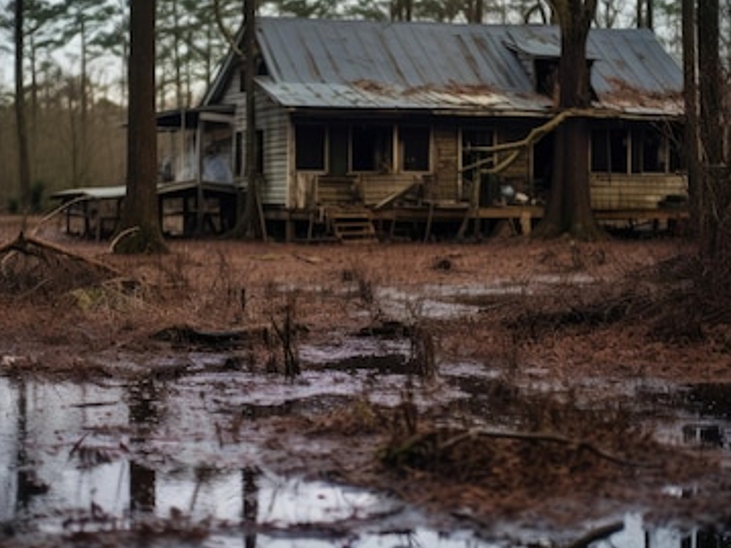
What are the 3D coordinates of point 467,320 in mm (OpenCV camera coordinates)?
(1072, 494, 12006)

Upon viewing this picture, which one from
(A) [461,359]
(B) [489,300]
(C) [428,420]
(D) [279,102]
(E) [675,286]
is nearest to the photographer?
(C) [428,420]

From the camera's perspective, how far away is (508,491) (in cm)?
519

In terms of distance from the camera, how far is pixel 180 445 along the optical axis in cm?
624

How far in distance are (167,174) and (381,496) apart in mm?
37964

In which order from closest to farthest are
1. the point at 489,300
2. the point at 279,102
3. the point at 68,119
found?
the point at 489,300 < the point at 279,102 < the point at 68,119

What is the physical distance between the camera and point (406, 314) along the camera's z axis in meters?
13.0

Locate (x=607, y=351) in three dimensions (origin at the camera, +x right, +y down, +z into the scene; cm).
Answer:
(210, 67, 993)

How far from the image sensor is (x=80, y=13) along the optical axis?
51304 millimetres

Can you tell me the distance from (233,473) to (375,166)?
1039 inches

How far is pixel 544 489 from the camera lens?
17.2 feet

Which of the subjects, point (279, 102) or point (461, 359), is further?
point (279, 102)

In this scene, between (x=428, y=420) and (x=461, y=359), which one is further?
(x=461, y=359)

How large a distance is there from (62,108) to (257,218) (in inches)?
1419

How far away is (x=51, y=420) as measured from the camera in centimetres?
694

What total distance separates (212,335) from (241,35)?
23.4m

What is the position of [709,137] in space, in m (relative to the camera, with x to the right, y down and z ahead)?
(4.04, -1.60, 13.48)

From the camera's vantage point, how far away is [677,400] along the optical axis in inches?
304

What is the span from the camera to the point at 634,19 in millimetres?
50029

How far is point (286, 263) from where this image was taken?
21.4m

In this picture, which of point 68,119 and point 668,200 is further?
point 68,119

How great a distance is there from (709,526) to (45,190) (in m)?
43.6

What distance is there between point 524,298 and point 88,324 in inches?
196
